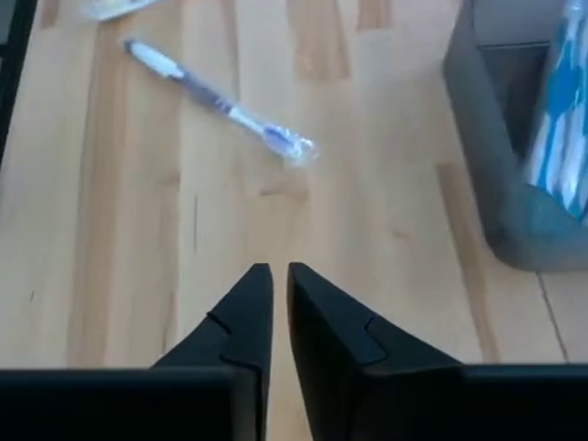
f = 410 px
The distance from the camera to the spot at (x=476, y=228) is 28 cm.
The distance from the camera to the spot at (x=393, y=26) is 34 cm.
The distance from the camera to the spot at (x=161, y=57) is 32 cm.
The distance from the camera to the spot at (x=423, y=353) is 6 cm.
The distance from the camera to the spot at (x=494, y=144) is 25 cm.
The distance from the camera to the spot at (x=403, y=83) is 32 cm.
